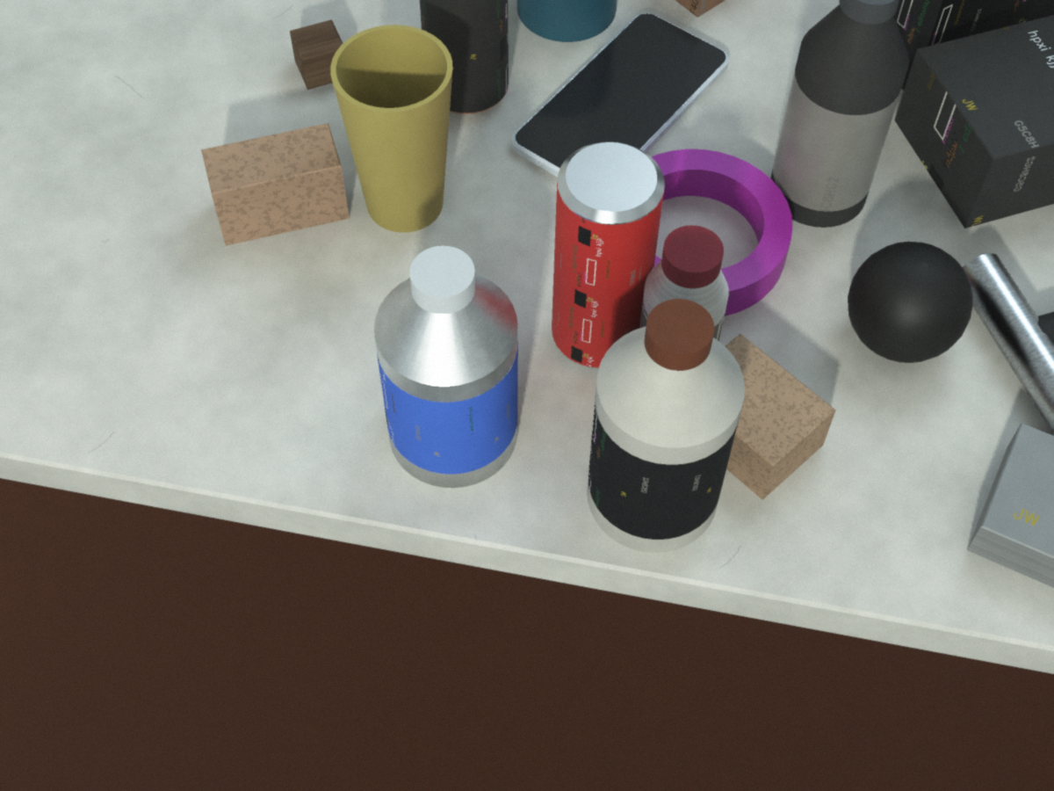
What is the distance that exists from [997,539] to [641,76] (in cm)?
37.5

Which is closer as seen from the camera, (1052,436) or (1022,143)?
(1052,436)

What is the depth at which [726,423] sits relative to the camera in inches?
25.67

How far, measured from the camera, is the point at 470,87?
878 millimetres

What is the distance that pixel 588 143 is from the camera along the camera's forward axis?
2.884ft

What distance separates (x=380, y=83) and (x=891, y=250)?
0.987 feet

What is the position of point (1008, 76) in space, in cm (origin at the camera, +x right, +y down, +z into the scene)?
(28.4, -18.7, 83.7)

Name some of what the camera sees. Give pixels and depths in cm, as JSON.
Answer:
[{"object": "ball", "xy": [910, 301], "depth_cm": 75.1}, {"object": "bottle", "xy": [663, 430], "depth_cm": 64.4}]

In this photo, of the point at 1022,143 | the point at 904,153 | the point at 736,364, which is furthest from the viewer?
the point at 904,153

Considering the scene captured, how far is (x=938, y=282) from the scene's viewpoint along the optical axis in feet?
2.47

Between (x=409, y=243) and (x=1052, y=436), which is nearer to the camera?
(x=1052, y=436)

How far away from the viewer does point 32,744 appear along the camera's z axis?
5.319ft

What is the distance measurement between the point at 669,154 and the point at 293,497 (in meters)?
0.31

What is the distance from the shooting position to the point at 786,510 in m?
0.75

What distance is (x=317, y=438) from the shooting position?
2.535ft

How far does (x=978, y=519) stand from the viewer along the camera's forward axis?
746 millimetres

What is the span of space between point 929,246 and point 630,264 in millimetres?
174

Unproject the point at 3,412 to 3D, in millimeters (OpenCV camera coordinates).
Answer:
(-287, 9, 780)
